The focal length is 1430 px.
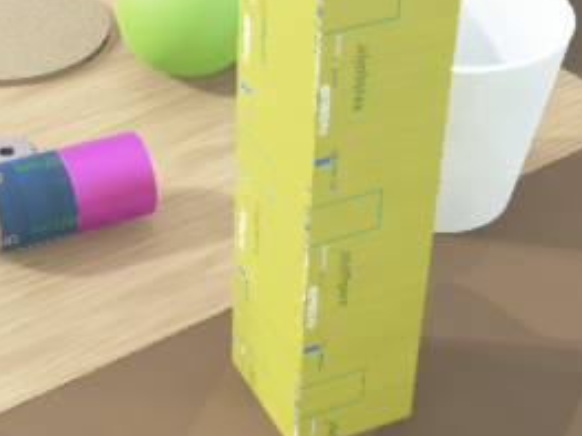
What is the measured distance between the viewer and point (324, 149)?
1.264 feet

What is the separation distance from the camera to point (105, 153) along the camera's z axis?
1.724 ft

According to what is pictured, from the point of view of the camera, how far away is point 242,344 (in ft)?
1.554

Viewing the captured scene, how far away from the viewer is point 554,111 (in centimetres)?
61.9
